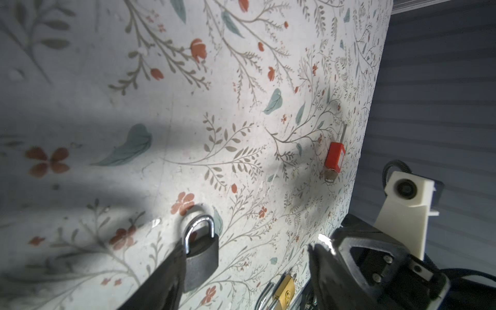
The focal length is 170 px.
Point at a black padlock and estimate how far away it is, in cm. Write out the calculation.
Pixel: (202, 252)
Edges: (200, 215), (201, 284)
Size in the image = sqrt((201 - 200)^2 + (284 - 215)^2) = 69 px
Physical size ≈ 5.0 cm
Depth = focal length * physical size / size in the image = 170 * 5.0 / 69 = 12.3 cm
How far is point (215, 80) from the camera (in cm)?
12.0
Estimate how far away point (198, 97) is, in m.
0.113
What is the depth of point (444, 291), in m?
0.160
